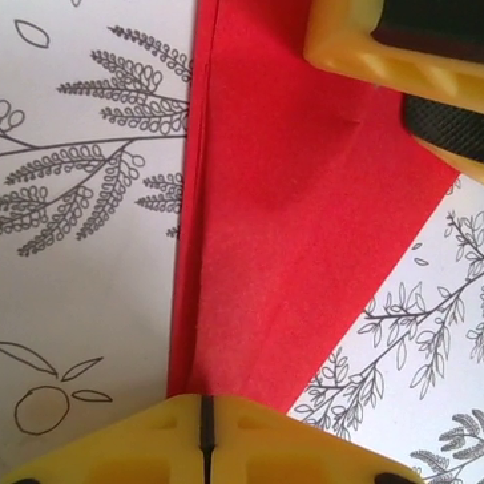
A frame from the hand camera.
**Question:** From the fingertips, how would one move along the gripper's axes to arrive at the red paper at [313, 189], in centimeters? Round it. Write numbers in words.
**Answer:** right: two centimetres / up: three centimetres / forward: three centimetres

